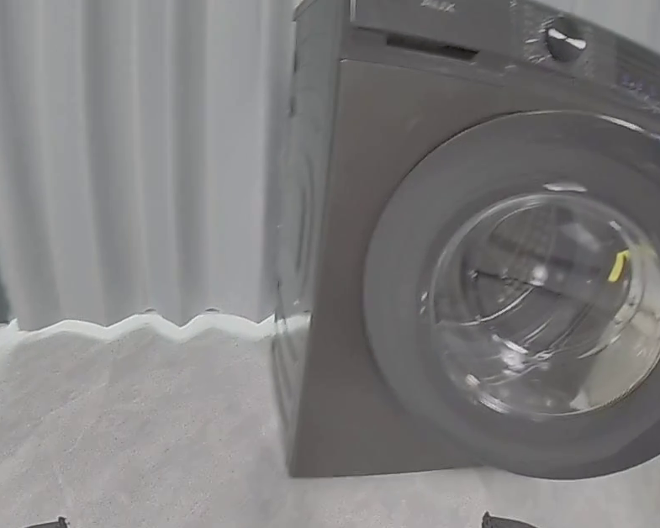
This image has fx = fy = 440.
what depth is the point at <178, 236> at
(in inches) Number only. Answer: 42.3
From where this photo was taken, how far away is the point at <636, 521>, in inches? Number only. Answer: 29.5
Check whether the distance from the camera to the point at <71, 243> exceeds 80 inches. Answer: Nope.
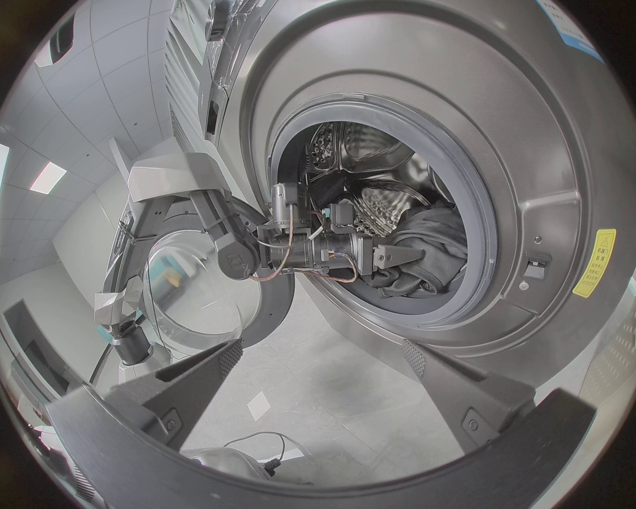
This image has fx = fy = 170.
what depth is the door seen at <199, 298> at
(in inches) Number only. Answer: 14.6
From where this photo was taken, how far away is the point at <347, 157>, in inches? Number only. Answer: 18.3
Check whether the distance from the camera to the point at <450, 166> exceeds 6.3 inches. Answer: Nope.
